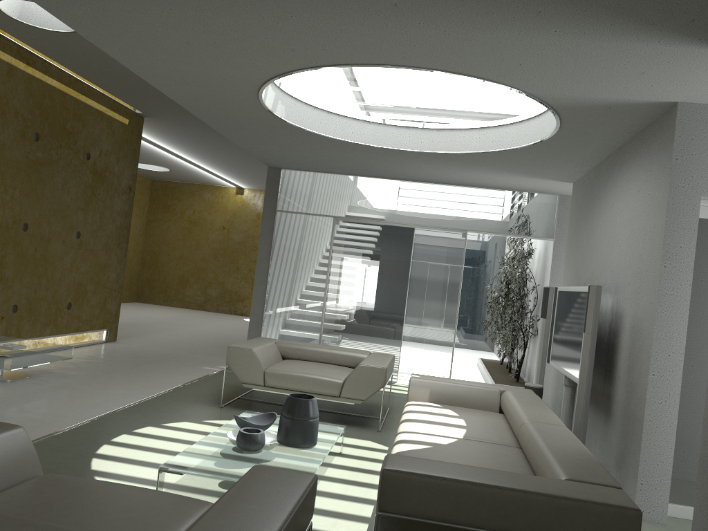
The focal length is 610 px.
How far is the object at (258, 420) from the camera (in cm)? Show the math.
Edges: (236, 421), (276, 418)
Actual size ≈ 27.9 cm
Apparent size = sqrt((276 - 236)^2 + (421 - 418)^2) = 40 px
Depth = focal length * actual size / apparent size = 610 * 27.9 / 40 = 425.5 cm
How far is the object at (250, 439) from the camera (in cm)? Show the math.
Edges: (236, 439), (265, 439)
Actual size ≈ 17.8 cm
Apparent size = 265 - 236 = 29 px
Depth = focal length * actual size / apparent size = 610 * 17.8 / 29 = 374.4 cm
